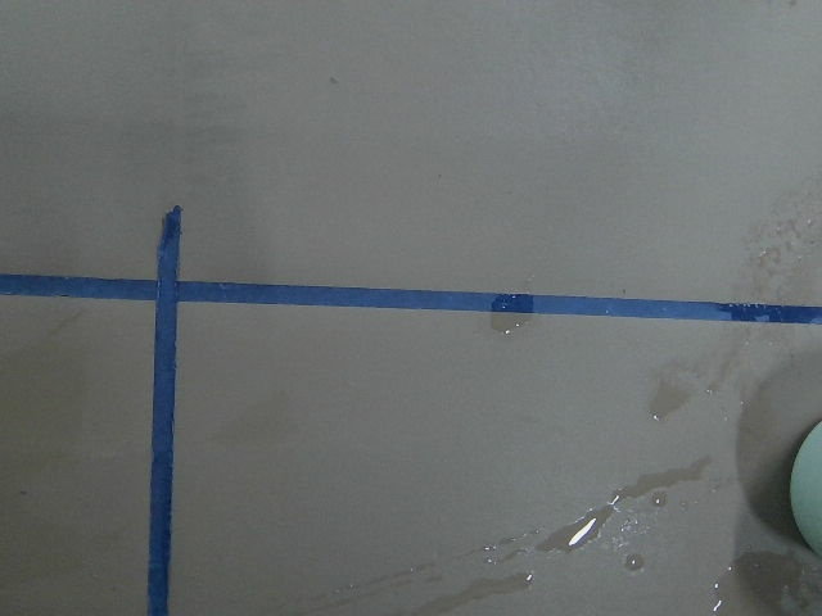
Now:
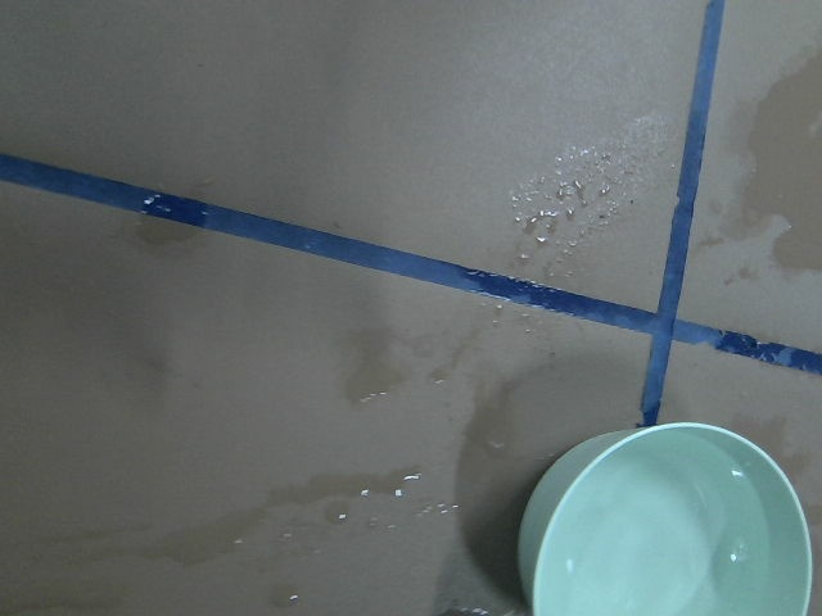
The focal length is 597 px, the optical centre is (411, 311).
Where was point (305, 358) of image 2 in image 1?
[619, 393]
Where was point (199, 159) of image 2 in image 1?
[522, 264]
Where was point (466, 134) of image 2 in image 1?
[704, 200]
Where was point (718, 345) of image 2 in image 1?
out of view
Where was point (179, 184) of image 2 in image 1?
[512, 285]
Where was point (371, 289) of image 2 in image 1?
[656, 333]
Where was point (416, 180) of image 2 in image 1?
[674, 244]
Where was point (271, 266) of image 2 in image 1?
[584, 331]
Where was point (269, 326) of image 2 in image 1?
[590, 375]
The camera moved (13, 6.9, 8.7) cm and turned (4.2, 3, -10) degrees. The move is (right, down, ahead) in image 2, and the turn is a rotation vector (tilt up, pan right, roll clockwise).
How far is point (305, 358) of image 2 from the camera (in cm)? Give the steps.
Match in image 1: (619, 393)
Lens distortion: small
With the camera's turn undone = (619, 393) rotated by (-4.2, -3, 10) degrees = (566, 469)
Parallax in x = 566 - 305 = 261 px
Pixels from centre = 566 - 411 = 155 px
Depth = (focal length * move right - pixels from centre * move ahead) / parallax = (597 * 13 - 155 * 8.7) / 261 = (7761 - 1348.5) / 261 = 6412.5 / 261 = 24.6 cm
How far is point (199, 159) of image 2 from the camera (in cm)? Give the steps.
Match in image 1: (522, 264)
Lens distortion: small
With the camera's turn undone = (522, 264) rotated by (-4.2, -3, 10) degrees = (493, 325)
Parallax in x = 493 - 199 = 294 px
Pixels from centre = 493 - 411 = 82 px
Depth = (focal length * move right - pixels from centre * move ahead) / parallax = (597 * 13 - 82 * 8.7) / 294 = (7761 - 713.4) / 294 = 7047.6 / 294 = 24.0 cm
